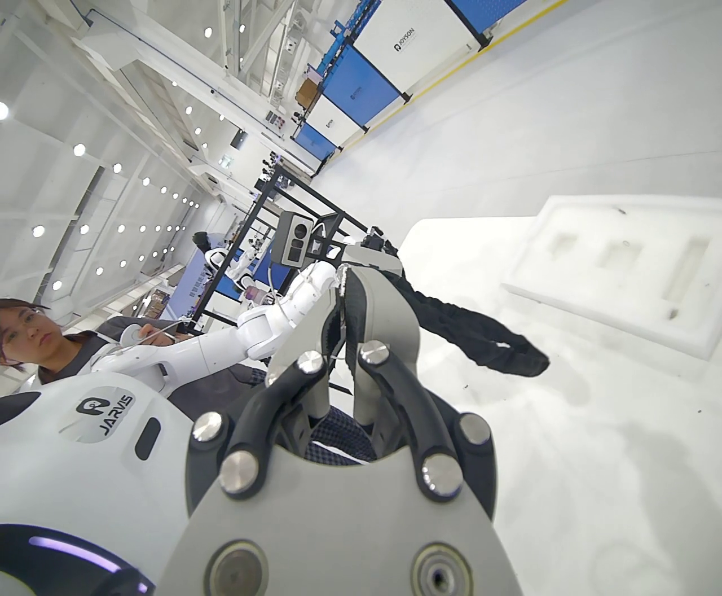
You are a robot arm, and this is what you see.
(1) which is deeper the spot at pixel column 387, row 96 or the spot at pixel column 98, row 511
Answer in a sentence.
Solution: The spot at pixel column 387, row 96 is farther.
(2) Estimate the depth separation of the spot at pixel column 614, row 489 relative to the spot at pixel column 243, row 497. Tell me briefly.
Solution: 0.239 m more distance.
(3) what is distance of the spot at pixel column 208, row 69 to the camera
Answer in a sentence.
Solution: The spot at pixel column 208, row 69 sits about 3.076 m away.
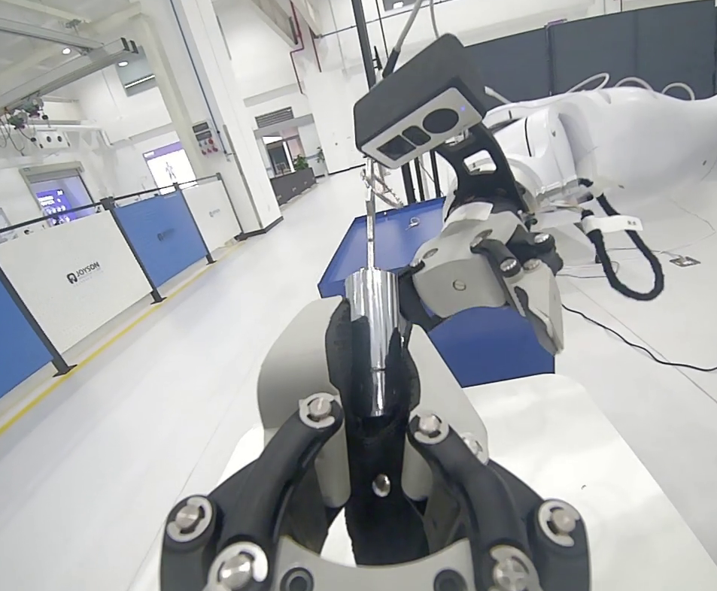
(4) which is deeper the spot at pixel column 262, row 310 or the spot at pixel column 166, row 112
Answer in a sentence.
Solution: The spot at pixel column 166, row 112 is farther.
(5) what is distance of the spot at pixel column 109, row 436 to the camera
Answer in a sentence.
Solution: The spot at pixel column 109, row 436 sits about 1.868 m away.
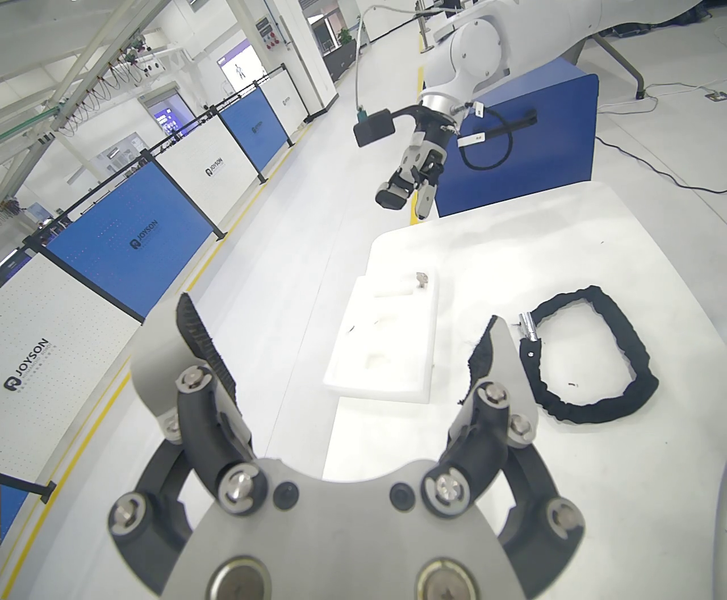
(6) which is deeper the spot at pixel column 79, row 320 or the spot at pixel column 222, row 141
Answer in a sentence.
Solution: The spot at pixel column 222, row 141 is farther.
(7) what is distance of the spot at pixel column 506, row 439 to the camera
Answer in a sentence.
Solution: The spot at pixel column 506, row 439 sits about 0.075 m away.
